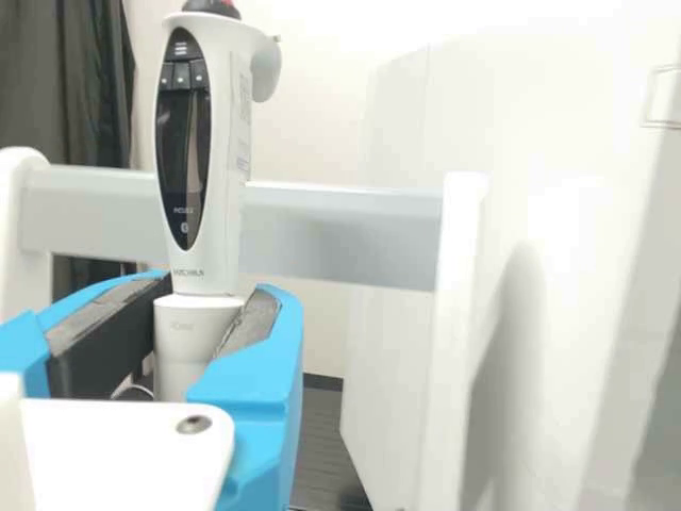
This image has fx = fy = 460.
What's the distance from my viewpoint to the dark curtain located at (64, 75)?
roughly 101.1cm
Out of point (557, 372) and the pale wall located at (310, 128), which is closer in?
point (557, 372)
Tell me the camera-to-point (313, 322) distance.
roughly 109.2cm
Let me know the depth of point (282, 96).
roughly 103.1cm
